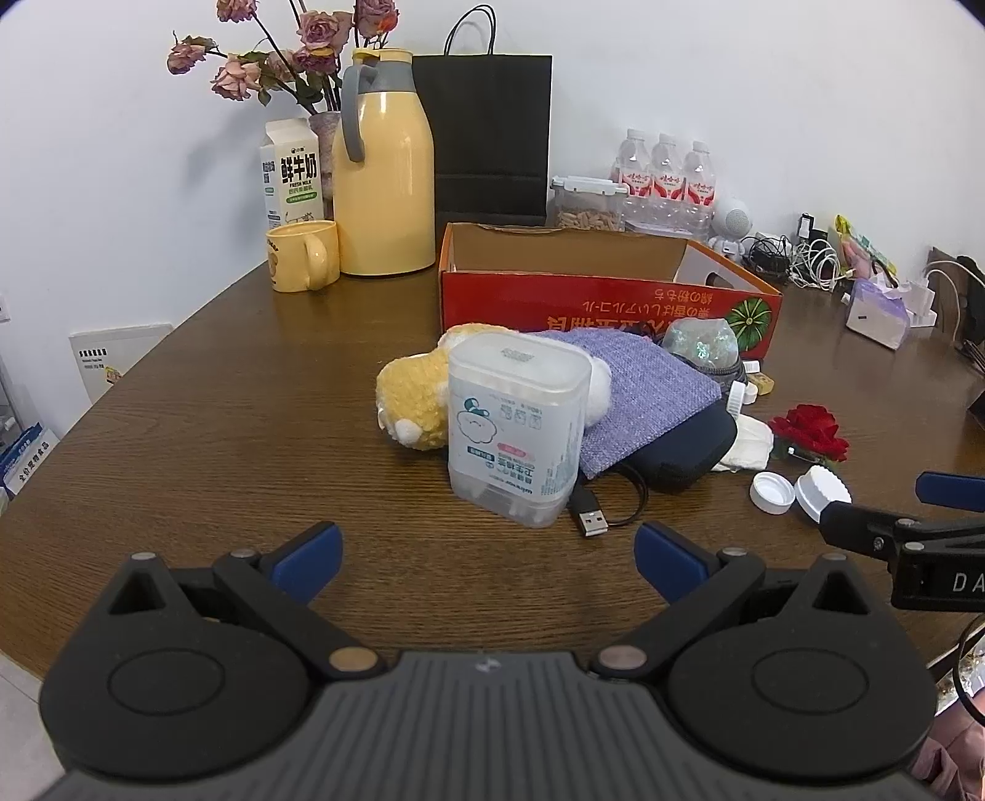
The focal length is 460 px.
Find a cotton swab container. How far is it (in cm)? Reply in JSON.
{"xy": [516, 426], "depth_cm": 20.4}
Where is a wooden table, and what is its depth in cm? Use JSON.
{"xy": [185, 432], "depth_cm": 28.8}
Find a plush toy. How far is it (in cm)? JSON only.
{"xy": [419, 401], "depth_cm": 24.9}
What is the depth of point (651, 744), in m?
0.042
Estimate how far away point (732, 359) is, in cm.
33.1
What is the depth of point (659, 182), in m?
0.695
